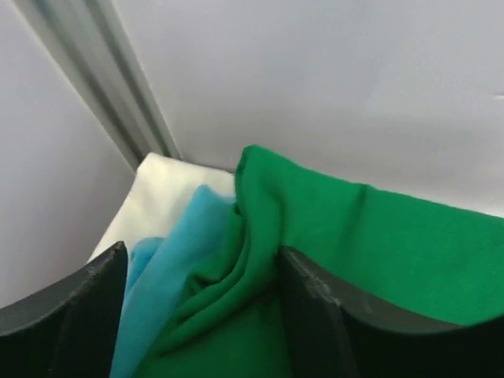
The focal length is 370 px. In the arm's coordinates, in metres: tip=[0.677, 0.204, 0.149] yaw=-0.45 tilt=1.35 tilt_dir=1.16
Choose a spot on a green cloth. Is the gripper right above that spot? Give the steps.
Green cloth: pixel (214, 375)
Going straight down, the gripper lands at: (205, 254)
Error right in the image: about 0.005 m
Error up in the image: about -0.045 m
Image right, in the arm's axes = (cos(yaw), sin(yaw)) = (cos(-0.45), sin(-0.45)) = (0.900, -0.435)
Image up, in the arm's axes = (-sin(yaw), cos(yaw)) = (0.435, 0.900)
Move = error right * image right + error up * image up = 0.005 * (0.900, -0.435) + (-0.045) * (0.435, 0.900) = (-0.015, -0.043) m
Target = tip + move = (0.677, 0.204) + (-0.015, -0.043) = (0.662, 0.161) m
Distance to move = sqrt((-0.015)^2 + (-0.043)^2) = 0.046 m
Lined up (within 0.02 m)? 0.046 >= 0.02, so no
